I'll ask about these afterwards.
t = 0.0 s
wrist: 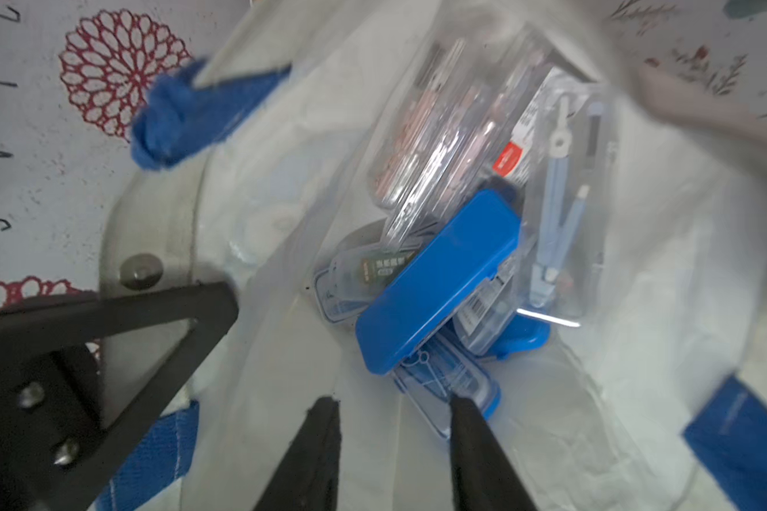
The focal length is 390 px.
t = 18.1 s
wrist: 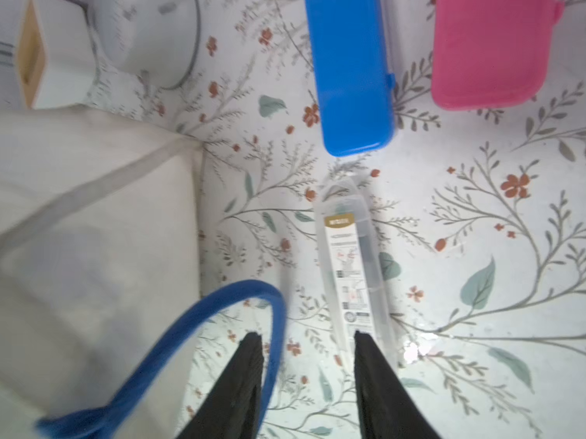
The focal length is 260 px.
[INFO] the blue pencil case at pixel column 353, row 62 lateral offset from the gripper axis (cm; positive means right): 3
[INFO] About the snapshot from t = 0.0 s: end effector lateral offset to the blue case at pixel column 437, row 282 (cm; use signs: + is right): 3
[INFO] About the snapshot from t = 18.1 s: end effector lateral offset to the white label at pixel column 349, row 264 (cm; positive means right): 3
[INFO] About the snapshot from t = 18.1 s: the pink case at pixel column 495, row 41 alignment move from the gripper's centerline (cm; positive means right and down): [9, -10]
